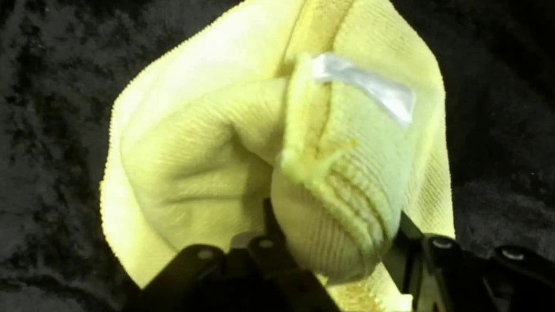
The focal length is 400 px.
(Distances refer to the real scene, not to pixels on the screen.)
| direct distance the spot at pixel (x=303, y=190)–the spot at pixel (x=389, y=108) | 4.2 cm |
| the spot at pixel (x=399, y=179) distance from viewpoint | 13.3 cm |
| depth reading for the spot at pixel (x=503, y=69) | 20.7 cm |
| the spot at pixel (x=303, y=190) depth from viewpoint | 12.7 cm |
